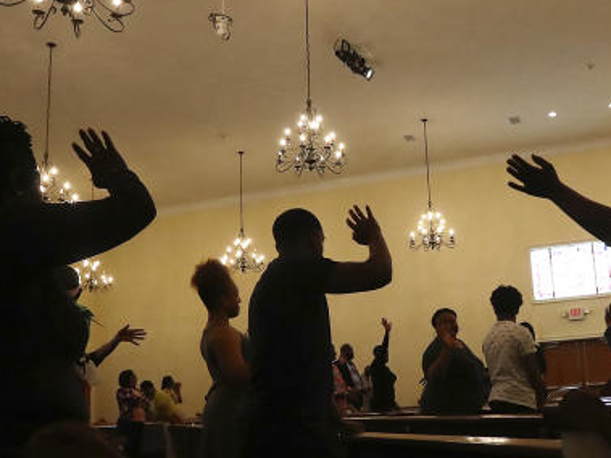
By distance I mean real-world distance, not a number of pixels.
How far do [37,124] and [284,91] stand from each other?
3683 mm

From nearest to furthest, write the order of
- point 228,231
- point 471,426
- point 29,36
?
point 471,426 → point 29,36 → point 228,231

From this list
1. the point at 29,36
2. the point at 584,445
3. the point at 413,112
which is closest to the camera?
the point at 584,445

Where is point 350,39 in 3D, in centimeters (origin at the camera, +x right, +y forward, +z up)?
(62, 877, 231)

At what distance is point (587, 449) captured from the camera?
1.22 metres

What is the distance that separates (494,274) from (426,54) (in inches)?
200

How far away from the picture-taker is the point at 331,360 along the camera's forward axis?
2.05m

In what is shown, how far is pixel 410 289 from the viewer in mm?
13065

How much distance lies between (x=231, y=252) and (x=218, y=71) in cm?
401

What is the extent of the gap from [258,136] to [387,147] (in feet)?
7.52

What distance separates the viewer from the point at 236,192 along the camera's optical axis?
14.8 meters

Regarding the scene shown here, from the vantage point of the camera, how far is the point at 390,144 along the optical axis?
12.4 meters

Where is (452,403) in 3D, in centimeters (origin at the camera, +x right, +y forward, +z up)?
(87, 396, -103)

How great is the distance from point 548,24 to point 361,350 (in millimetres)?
7007

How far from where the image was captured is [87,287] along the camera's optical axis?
12410mm

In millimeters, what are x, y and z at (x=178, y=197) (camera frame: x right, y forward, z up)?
(-2419, 14946, 594)

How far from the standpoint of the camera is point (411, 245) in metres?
12.1

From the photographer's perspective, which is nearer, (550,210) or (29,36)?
(29,36)

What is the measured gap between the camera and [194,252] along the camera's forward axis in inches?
590

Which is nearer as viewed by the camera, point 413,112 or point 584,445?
point 584,445

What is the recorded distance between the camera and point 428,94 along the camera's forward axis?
10.3 meters

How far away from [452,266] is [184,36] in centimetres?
661

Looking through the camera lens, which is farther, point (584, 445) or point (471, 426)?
point (471, 426)
